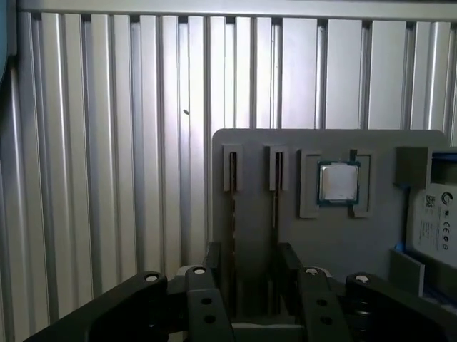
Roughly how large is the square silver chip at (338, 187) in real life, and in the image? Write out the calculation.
Physical size: about 3.3 cm
Edges: (338, 202), (339, 162)
Apparent size = sqrt((339 - 338)^2 + (202 - 162)^2) = 40 px
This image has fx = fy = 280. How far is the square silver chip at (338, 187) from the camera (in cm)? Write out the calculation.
Distance from the camera = focal length * physical size / apparent size = 280 * 3.3 / 40 = 23.1 cm
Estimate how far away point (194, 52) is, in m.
0.237
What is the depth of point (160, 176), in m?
0.246
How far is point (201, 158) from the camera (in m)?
0.246
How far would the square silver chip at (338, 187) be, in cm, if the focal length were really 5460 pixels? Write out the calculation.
Distance from the camera = focal length * physical size / apparent size = 5460 * 3.3 / 40 = 450.4 cm
